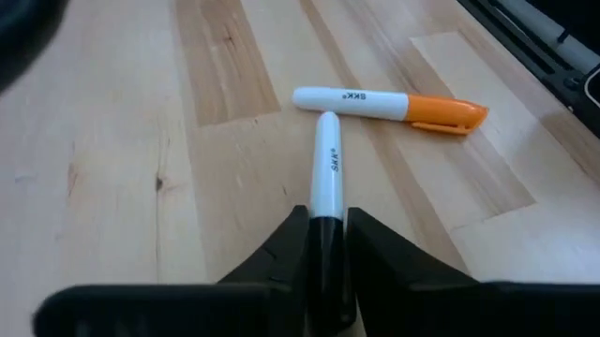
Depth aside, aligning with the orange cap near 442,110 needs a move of 46 millimetres to the right and 37 millimetres up.
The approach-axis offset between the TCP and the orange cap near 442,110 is 26 millimetres.
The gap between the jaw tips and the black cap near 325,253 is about 21 millimetres.
